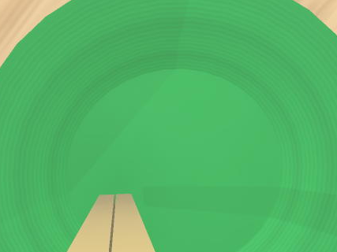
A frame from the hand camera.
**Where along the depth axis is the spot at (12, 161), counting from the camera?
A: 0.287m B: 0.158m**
B

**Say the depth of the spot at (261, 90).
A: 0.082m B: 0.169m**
B

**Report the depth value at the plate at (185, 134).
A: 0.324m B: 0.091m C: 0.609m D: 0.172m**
D

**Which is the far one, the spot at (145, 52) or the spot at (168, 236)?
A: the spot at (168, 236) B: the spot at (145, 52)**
A

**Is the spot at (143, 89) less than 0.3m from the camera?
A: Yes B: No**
A

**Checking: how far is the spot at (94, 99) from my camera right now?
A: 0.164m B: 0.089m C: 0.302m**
A

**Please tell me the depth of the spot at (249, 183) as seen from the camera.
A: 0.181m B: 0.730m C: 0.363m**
A

